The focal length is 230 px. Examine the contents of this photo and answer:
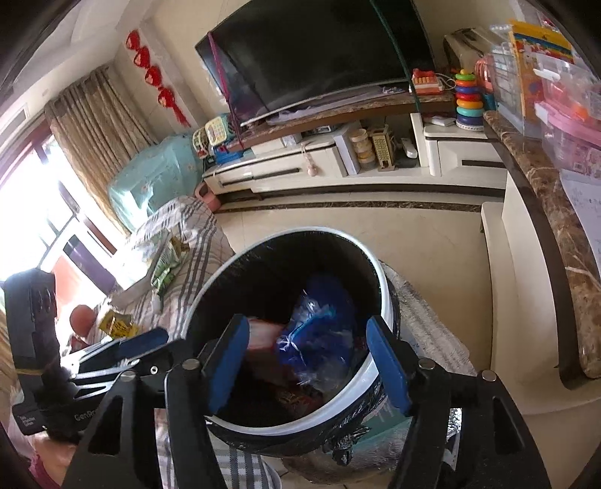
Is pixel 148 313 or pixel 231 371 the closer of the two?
pixel 231 371

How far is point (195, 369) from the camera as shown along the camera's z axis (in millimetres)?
69

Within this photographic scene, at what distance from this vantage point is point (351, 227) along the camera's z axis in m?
0.999

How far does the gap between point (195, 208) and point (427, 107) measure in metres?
0.906

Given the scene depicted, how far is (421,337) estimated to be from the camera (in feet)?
1.255

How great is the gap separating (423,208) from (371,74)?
667 mm

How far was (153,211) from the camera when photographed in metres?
1.394

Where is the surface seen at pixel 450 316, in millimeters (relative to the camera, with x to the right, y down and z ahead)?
(420, 169, 552)

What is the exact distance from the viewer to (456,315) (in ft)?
1.781

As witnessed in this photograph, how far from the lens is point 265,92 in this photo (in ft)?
3.522

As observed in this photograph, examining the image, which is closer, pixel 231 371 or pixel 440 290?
pixel 231 371

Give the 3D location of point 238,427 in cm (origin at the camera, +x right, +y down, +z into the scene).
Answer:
(-4.4, 11.4, 12.0)

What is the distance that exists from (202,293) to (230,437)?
0.516 ft

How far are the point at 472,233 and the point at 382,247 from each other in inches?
14.45

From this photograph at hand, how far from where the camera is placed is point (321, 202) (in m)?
1.218

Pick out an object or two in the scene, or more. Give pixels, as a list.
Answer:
- pink sleeve (40, 466)

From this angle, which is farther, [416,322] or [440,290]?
[440,290]

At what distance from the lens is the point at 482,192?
2.443 feet
